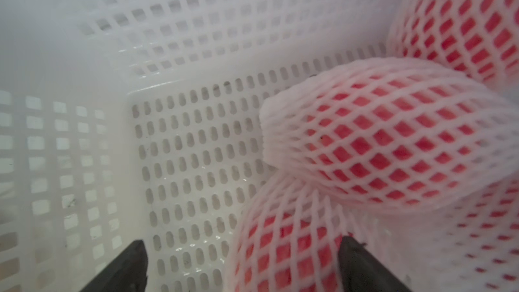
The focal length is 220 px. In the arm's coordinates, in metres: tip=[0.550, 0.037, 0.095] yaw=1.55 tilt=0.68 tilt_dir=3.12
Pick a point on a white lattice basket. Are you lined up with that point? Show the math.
White lattice basket: at (114, 51)
Going straight down, the gripper lands at: (240, 239)
Offset right in the picture ≈ -0.080 m
Offset up in the picture ≈ 0.098 m
Picture right, in the arm's axes = (cos(yaw), sin(yaw)) = (cos(1.55), sin(1.55)) = (0.021, 1.000)
Picture up, in the arm's axes = (-sin(yaw), cos(yaw)) = (-1.000, 0.021)
Move = offset right * picture right + offset up * picture up = -0.080 * (0.021, 1.000) + 0.098 * (-1.000, 0.021) = (-0.100, -0.078) m
Target = tip + move = (0.550, 0.037) + (-0.100, -0.078) = (0.450, -0.041) m
Length of the move = sqrt((-0.100)^2 + (-0.078)^2) = 0.127 m
Lined up (within 0.02 m)? 0.127 >= 0.02, so no
